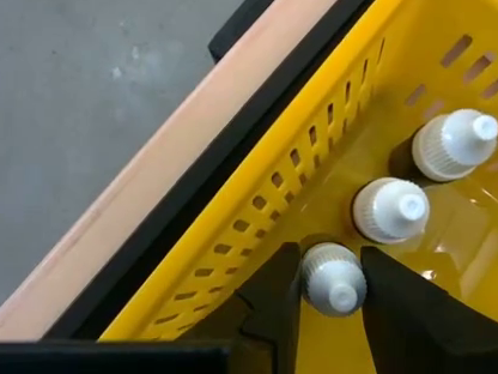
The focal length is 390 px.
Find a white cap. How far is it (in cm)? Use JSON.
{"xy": [454, 142], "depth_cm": 9.3}
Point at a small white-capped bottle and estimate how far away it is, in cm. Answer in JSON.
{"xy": [332, 273], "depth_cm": 9.1}
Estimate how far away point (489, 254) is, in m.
0.132
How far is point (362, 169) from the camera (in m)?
0.132
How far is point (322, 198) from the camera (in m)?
0.132
